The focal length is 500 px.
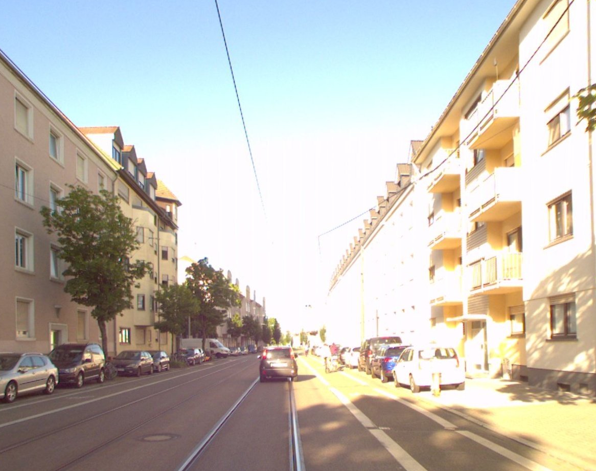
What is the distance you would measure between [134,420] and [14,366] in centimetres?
714

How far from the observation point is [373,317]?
145 ft

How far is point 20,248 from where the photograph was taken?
23.7 meters

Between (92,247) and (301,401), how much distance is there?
15714mm

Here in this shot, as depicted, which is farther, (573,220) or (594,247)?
(573,220)

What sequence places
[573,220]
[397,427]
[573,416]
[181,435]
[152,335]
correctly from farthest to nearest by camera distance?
[152,335] → [573,220] → [573,416] → [397,427] → [181,435]

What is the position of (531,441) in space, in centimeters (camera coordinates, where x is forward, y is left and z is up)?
(740, -363, -315)

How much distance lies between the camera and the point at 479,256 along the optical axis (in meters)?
20.4

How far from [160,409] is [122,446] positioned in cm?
434

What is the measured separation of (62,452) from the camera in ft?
21.9

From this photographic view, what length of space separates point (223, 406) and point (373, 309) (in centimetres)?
3300

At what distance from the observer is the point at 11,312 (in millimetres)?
21206

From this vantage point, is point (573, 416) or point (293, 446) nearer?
point (293, 446)

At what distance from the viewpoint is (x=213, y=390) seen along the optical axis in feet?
52.3

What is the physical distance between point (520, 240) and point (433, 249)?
27.4ft

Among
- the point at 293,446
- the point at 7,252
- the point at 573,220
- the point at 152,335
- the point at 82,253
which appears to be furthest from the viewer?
the point at 152,335

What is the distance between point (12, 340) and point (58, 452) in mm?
17114

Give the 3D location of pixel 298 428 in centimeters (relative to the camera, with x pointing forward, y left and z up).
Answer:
(853, 0, -344)

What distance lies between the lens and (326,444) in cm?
698

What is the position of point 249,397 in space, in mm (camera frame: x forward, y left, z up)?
(13627, 1416, -4580)

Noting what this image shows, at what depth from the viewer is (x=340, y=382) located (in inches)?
754

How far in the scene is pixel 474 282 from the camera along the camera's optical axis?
1899cm
